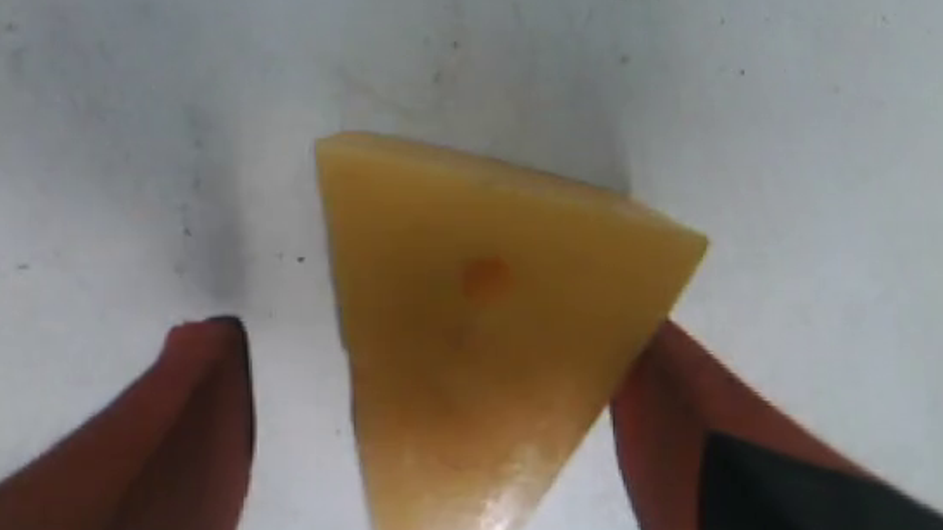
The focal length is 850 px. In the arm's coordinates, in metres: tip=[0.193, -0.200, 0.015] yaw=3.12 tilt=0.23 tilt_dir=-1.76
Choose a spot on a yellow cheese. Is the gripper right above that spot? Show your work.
Yellow cheese: pixel (505, 289)
Going straight down, the gripper lands at: (435, 381)
Offset right in the image ~ 0.008 m
Offset up in the image ~ 0.016 m
Image right, in the arm's axes = (cos(yaw), sin(yaw)) = (cos(3.12), sin(3.12)) = (-1.000, 0.022)
Image up, in the arm's axes = (-sin(yaw), cos(yaw)) = (-0.022, -1.000)
Move = offset right * image right + offset up * image up = 0.008 * (-1.000, 0.022) + 0.016 * (-0.022, -1.000) = (-0.008, -0.016) m
Goal = tip + move = (0.193, -0.200) + (-0.008, -0.016) = (0.185, -0.216) m
Length of the move = sqrt((-0.008)**2 + (-0.016)**2) = 0.018 m
Lined up (within 0.02 m)? 0.018 < 0.02, so yes
